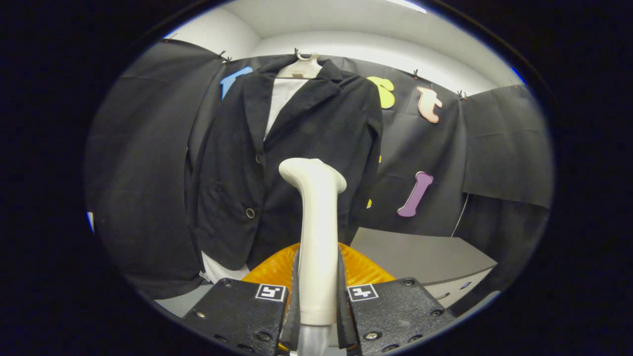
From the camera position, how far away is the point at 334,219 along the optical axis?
0.131 metres

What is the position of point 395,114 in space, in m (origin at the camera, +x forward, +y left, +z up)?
(0.722, -0.400, 0.408)

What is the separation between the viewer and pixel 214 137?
1.017 feet

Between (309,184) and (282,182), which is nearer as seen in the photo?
(309,184)

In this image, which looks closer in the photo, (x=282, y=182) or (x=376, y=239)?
(x=282, y=182)

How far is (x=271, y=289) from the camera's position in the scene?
6.0 cm

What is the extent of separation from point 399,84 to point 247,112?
898 mm

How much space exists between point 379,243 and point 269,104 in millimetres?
490

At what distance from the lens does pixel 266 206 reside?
30.0 centimetres

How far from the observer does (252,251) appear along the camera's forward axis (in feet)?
0.979

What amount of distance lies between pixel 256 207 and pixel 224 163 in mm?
137

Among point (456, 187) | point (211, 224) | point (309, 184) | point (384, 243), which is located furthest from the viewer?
point (456, 187)

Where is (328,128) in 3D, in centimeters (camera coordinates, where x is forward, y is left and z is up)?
(30.4, -1.5, 12.0)

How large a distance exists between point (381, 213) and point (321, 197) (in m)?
0.764

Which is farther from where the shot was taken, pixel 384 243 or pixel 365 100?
pixel 384 243

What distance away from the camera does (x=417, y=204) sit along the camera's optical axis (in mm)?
782

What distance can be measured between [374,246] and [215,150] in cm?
48.2

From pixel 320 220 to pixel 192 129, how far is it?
3.474 feet

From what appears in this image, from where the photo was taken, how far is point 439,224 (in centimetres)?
75.1

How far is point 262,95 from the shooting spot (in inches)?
11.70

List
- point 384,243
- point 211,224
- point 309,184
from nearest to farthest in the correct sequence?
1. point 309,184
2. point 211,224
3. point 384,243

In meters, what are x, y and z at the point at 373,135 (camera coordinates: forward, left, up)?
(0.309, -0.109, 0.107)

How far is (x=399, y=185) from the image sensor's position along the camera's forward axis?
0.767 meters
